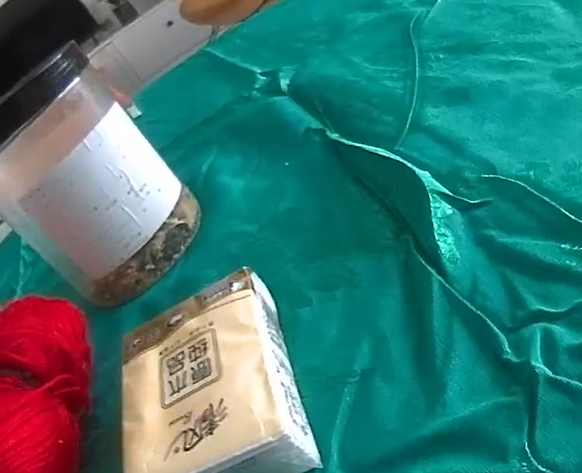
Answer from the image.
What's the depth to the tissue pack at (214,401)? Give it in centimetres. About 14.4 cm
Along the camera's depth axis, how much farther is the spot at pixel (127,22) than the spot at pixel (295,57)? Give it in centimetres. About 223.2 cm
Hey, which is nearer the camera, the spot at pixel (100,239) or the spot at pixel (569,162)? The spot at pixel (569,162)
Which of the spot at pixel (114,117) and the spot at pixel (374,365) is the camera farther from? The spot at pixel (114,117)
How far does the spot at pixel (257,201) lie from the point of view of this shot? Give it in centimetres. About 26.4 cm
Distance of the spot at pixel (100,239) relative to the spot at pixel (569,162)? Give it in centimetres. About 20.6 cm
